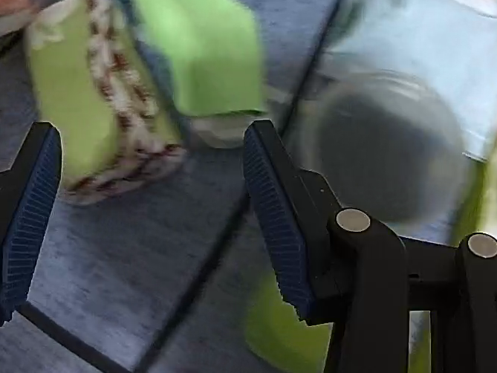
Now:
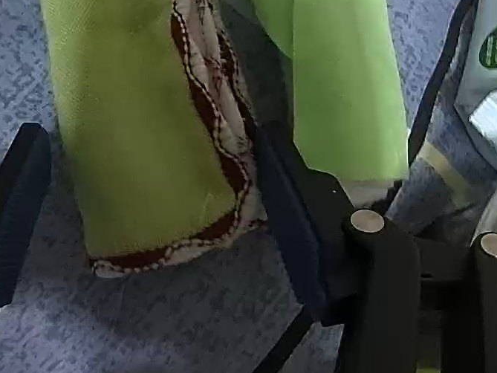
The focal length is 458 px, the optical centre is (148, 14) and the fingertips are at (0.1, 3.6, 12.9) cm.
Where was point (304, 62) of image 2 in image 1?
[178, 62]
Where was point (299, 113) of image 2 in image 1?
[176, 86]
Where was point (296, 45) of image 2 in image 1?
[171, 53]
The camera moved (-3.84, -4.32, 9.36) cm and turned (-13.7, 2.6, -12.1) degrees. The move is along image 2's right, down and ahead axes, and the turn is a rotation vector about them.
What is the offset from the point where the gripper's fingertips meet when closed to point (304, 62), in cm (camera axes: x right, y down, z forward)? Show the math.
In image 1: (178, 62)
Lens distortion: small
Corrected for the turn = (178, 62) rotated by (13.7, -2.6, 12.1) degrees = (158, -44)
Shift in x = 158 - 304 = -146 px
Pixels from centre = 158 - 148 = 10 px
Depth = (focal length * move right - pixels from centre * move ahead) / shift = (458 * (-3.84) - 10 * 9.36) / (-146) = (-1758.72 - 93.6) / (-146) = -1852.32 / (-146) = 12.7 cm
Right of the camera ≈ 4.5 cm
Down from the camera ≈ 1.4 cm
From the fingertips = (right, down, depth) - fingertips = (4.5, 1.4, 12.7) - (0.1, 3.6, 12.9) = (4.4, -2.2, -0.2) cm
Between the fingers? no
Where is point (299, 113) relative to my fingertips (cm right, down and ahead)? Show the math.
In image 1: (176, 86)
Lens distortion: large, but it has little effect on this depth
Corrected for the turn = (176, 86) rotated by (13.7, -2.6, 12.1) degrees = (151, -21)
Shift in x = 151 - 299 = -148 px
Pixels from centre = 151 - 148 = 3 px
Depth = (focal length * move right - pixels from centre * move ahead) / shift = (458 * (-3.84) - 3 * 9.36) / (-148) = (-1758.72 - 28.08) / (-148) = -1786.8 / (-148) = 12.1 cm
Right of the camera ≈ 4.2 cm
Down from the camera ≈ 2.7 cm
From the fingertips = (right, down, depth) - fingertips = (4.2, 2.7, 12.1) - (0.1, 3.6, 12.9) = (4.1, -0.9, -0.8) cm
Between the fingers? maybe
